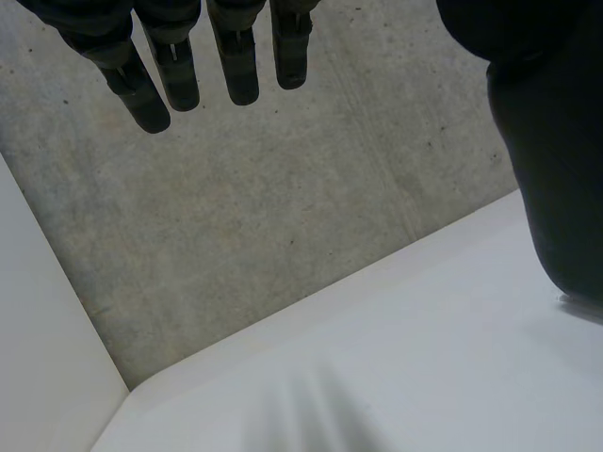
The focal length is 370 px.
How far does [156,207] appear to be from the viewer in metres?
0.620

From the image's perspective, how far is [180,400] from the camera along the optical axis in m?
0.464

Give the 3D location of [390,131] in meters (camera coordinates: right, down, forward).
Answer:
(0.160, -0.178, 0.671)

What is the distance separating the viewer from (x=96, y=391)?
0.526 metres

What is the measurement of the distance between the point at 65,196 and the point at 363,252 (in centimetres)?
51.2

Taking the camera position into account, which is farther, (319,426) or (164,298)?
(164,298)

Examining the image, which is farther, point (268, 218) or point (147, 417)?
point (268, 218)

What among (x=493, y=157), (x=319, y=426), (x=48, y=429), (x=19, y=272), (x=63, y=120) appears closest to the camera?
(x=319, y=426)

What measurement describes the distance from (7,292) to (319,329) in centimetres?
39.2

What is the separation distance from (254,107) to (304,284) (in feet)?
1.054

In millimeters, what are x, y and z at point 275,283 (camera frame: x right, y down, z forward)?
(-47, 97, 653)

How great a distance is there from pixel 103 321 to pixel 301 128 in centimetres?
47.1

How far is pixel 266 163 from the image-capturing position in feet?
2.107

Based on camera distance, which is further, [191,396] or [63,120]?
[63,120]

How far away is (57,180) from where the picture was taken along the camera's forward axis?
598 millimetres

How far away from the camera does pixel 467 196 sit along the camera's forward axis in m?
0.696

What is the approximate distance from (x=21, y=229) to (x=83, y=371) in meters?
0.227

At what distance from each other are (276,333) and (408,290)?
20.1cm

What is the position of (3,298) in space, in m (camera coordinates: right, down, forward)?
(-0.361, 0.083, 0.442)

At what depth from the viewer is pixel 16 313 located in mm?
450

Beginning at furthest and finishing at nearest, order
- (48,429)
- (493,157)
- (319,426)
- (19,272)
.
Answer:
(493,157) > (19,272) > (48,429) > (319,426)

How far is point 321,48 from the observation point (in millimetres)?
648

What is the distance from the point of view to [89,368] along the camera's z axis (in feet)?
1.756
